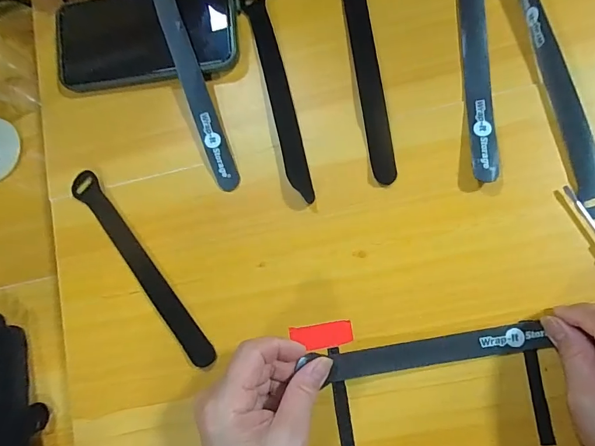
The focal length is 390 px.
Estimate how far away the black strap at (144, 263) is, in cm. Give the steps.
Endpoints: (77, 175), (209, 367)
Actual size ≈ 19.3 cm
Apparent size = sqrt((209 - 77)^2 + (367 - 175)^2) = 233 px
Depth = focal length * actual size / apparent size = 390 * 19.3 / 233 = 32.3 cm
